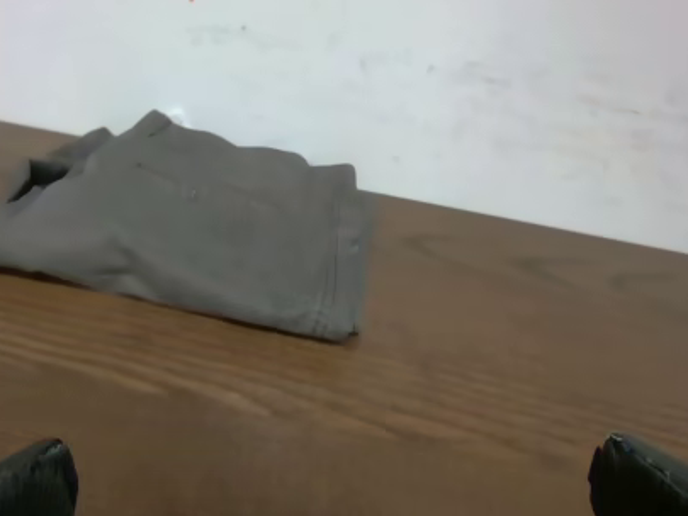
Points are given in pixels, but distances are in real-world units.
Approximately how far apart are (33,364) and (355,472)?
201 millimetres

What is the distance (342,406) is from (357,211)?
9.38 inches

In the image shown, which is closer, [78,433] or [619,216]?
[78,433]

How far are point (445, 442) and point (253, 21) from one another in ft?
1.42

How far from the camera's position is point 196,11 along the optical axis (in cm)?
54.3

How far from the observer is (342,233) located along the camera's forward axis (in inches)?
19.18

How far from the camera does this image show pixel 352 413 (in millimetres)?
333

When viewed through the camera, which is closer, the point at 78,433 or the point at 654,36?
the point at 78,433

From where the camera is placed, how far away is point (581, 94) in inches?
21.88

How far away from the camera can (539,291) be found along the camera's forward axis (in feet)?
1.65

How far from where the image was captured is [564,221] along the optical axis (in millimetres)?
628

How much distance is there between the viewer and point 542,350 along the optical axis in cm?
42.4

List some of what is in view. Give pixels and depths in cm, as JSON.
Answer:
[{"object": "white wall", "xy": [552, 85], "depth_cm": 55.4}]

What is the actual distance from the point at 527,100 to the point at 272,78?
0.26m

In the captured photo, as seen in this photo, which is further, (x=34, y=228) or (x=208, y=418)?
(x=34, y=228)

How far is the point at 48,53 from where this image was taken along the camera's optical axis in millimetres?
576

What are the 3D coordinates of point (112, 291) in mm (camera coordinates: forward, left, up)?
(394, 167, -24)

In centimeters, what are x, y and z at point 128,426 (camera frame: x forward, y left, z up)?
(29.6, 11.8, -9.2)
